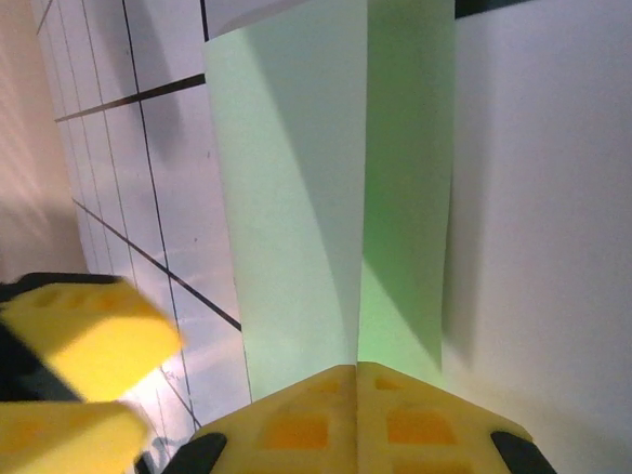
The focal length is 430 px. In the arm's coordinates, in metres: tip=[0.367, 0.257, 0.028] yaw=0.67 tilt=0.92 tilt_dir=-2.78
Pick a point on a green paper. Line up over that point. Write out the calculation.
Green paper: at (412, 18)
Going straight down, the gripper lands at: (398, 366)
Error right in the picture ≈ 0.006 m
Error up in the picture ≈ 0.074 m
Picture right, in the arm's axes = (cos(yaw), sin(yaw)) = (cos(0.67), sin(0.67)) = (0.784, 0.621)
Picture up, in the arm's axes = (-sin(yaw), cos(yaw)) = (-0.621, 0.784)
Move = error right × picture right + error up × picture up = 0.006 × (0.784, 0.621) + 0.074 × (-0.621, 0.784) = (-0.041, 0.062) m
New position = tip + move = (0.367, 0.257) + (-0.041, 0.062) = (0.326, 0.319) m
Distance to move = √((-0.041)² + 0.062²) = 0.074 m
Lined up before moving (within 0.02 m)? 0.074 ≥ 0.02, so no
